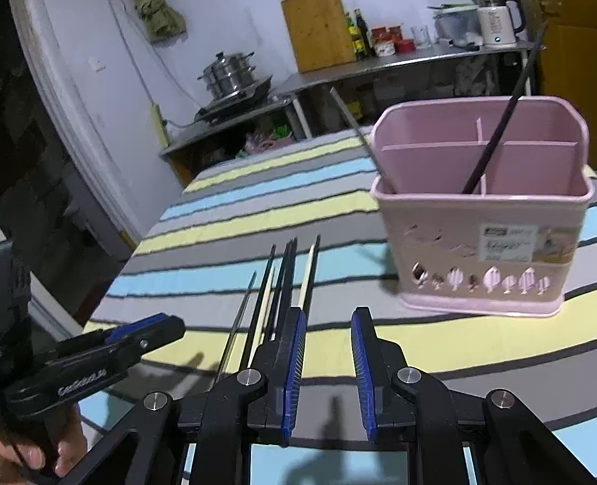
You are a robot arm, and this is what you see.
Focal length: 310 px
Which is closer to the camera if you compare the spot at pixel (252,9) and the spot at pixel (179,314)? The spot at pixel (179,314)
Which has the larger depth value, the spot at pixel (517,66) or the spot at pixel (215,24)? The spot at pixel (215,24)
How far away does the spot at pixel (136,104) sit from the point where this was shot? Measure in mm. Approximately 1261 millimeters
